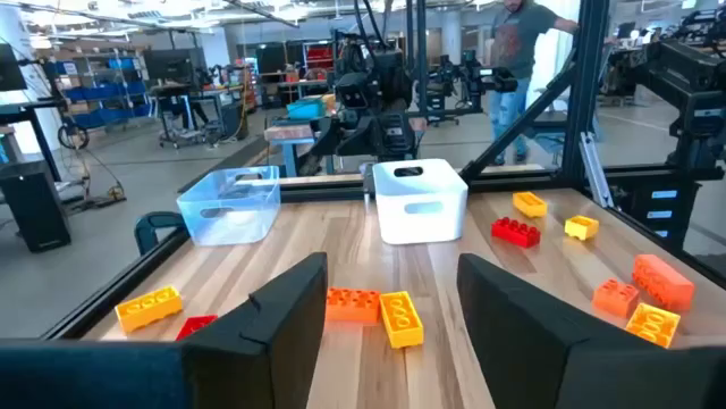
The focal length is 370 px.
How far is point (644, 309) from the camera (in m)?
0.35
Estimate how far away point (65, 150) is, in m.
3.79
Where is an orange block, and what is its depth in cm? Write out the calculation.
Position in the image: (656, 277)
Opposite edges: (652, 296), (673, 269)
Size in pixels = √((673 − 652)² + (296 − 269)²) = 34 px
Physical size ≈ 3.7 cm
Distance from the camera = focal length × physical size / size in pixels = 370 × 3.7 / 34 = 40.3 cm
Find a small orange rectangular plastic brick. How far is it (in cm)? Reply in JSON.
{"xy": [653, 323], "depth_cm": 33.5}
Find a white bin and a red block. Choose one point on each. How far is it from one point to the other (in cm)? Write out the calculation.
White bin: at (420, 200), depth ≈ 53.7 cm
Red block: at (523, 234), depth ≈ 53.1 cm
Gap in the image plane ≈ 15.7 cm
Depth gap = 53.7 − 53.1 = 0.6 cm
Straight-line distance = √(gap in the image plane² + depth gap²) = √(15.7² + 0.6²) = 15.7 cm
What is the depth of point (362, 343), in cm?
37.6
